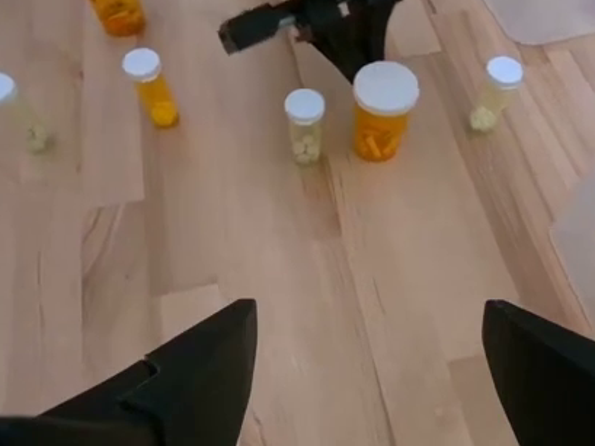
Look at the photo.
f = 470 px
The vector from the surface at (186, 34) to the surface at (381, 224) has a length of 26.1 cm.
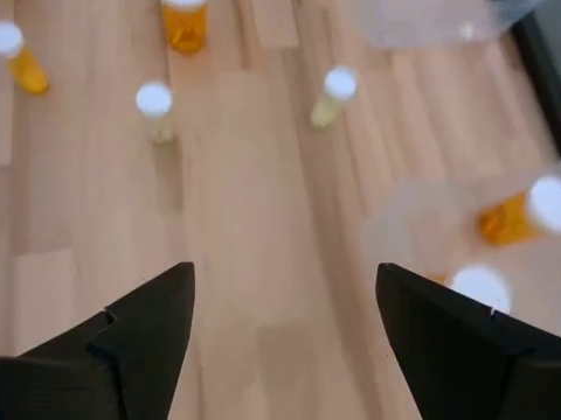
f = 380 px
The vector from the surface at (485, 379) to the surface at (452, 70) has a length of 42.7 cm.
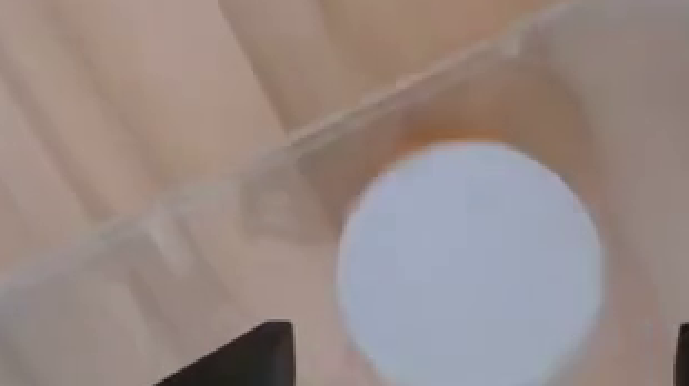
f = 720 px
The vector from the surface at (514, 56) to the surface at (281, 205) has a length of 7.5 cm.
